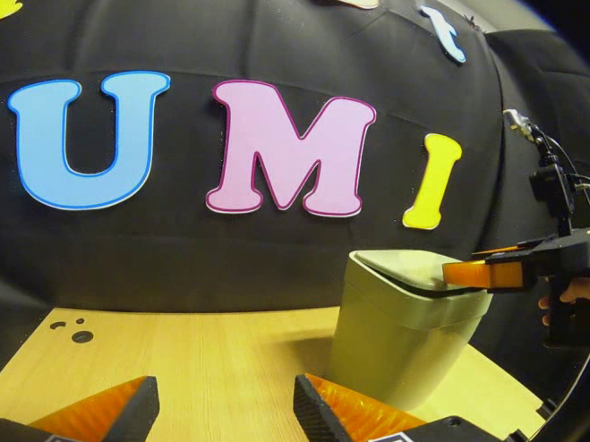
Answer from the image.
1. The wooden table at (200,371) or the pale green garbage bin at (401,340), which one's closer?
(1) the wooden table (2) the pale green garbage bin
(2)
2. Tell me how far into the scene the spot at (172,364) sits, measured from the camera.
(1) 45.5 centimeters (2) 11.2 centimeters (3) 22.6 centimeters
(1)
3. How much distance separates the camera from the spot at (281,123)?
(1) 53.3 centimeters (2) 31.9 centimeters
(1)
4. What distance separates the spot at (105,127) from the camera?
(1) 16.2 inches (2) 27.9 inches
(1)
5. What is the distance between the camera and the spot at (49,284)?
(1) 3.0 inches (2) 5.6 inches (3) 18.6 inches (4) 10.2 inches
(3)
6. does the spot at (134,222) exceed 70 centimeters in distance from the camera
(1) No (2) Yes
(1)
